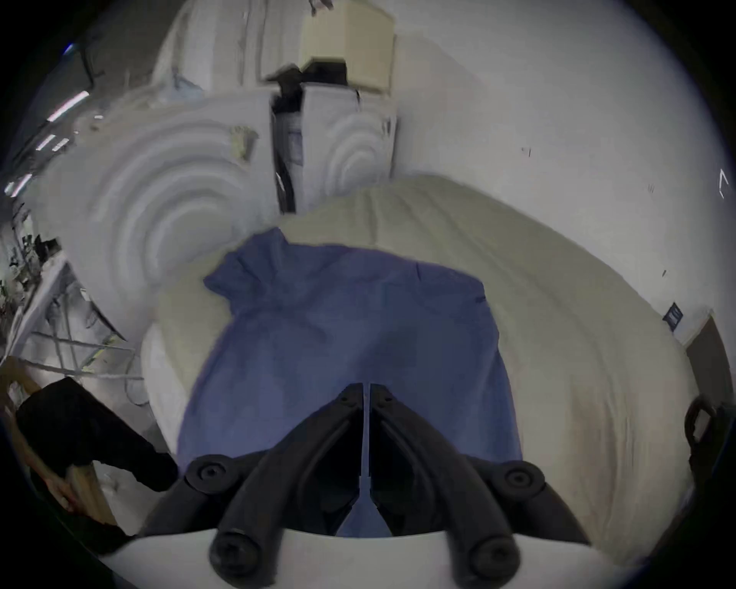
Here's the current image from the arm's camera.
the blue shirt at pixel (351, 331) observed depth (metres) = 0.222
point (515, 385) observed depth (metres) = 0.191
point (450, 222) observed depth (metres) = 0.414
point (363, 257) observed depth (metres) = 0.292
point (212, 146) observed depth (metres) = 0.295
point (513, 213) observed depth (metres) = 0.545
